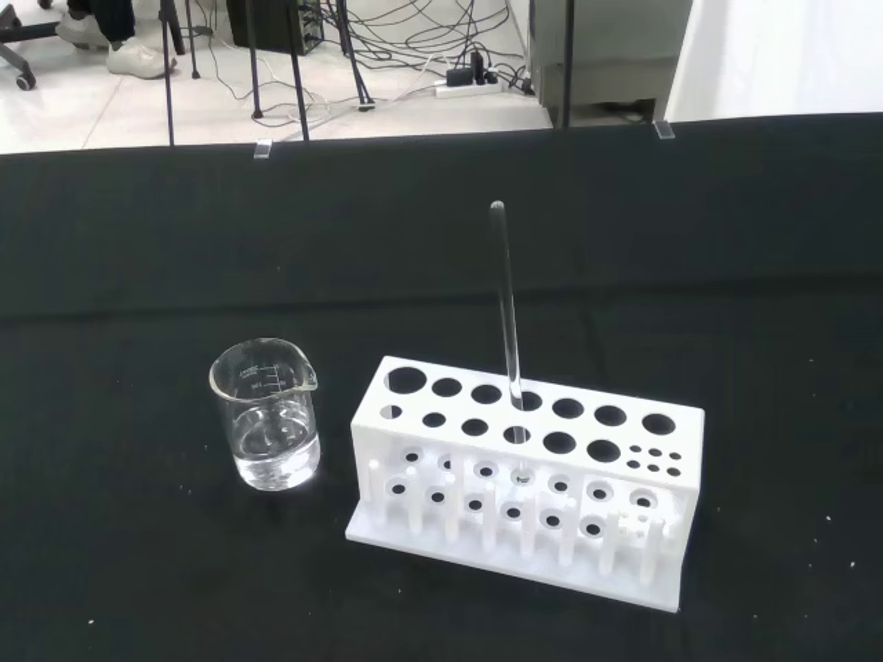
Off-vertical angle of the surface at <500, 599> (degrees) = 90
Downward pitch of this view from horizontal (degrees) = 40
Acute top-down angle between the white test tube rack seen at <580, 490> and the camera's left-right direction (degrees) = 17
